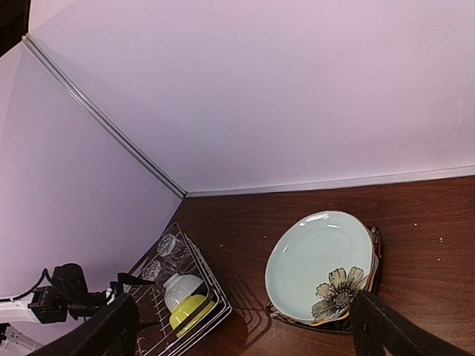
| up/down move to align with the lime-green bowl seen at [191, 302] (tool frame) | Down 12 in |
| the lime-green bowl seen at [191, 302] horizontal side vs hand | Left |
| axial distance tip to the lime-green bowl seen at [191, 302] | 10 in |
